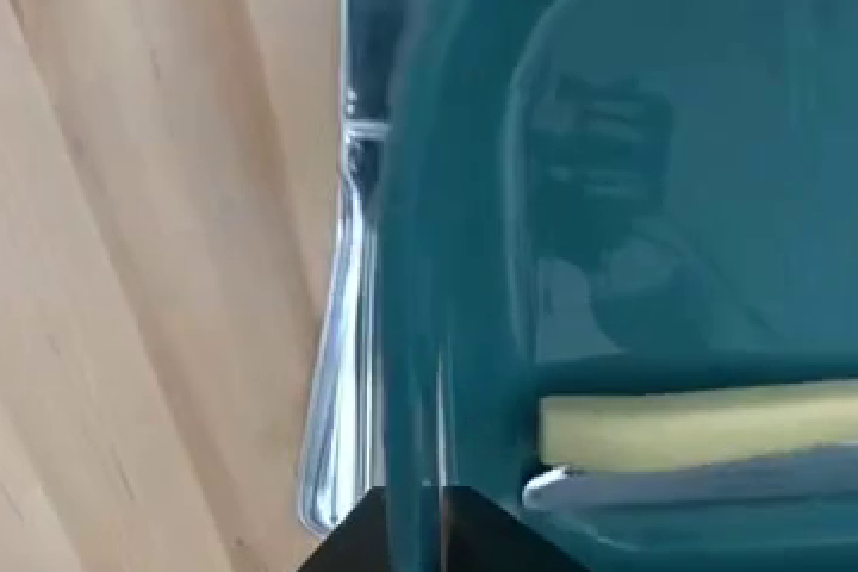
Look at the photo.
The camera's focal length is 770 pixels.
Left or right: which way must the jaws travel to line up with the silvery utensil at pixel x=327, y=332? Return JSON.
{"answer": "left"}
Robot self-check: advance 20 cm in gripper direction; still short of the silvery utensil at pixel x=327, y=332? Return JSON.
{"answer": false}
